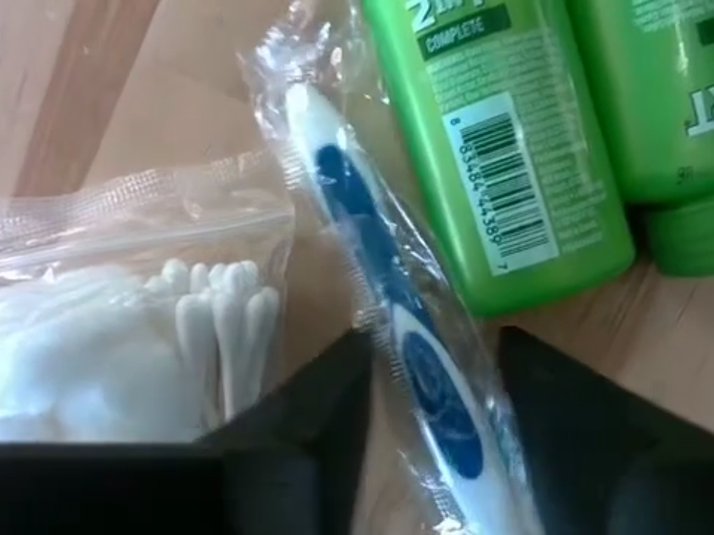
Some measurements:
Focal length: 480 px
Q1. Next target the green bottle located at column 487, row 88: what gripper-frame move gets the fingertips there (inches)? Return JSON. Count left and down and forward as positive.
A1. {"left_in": -0.3, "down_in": -2.2, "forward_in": -0.1}

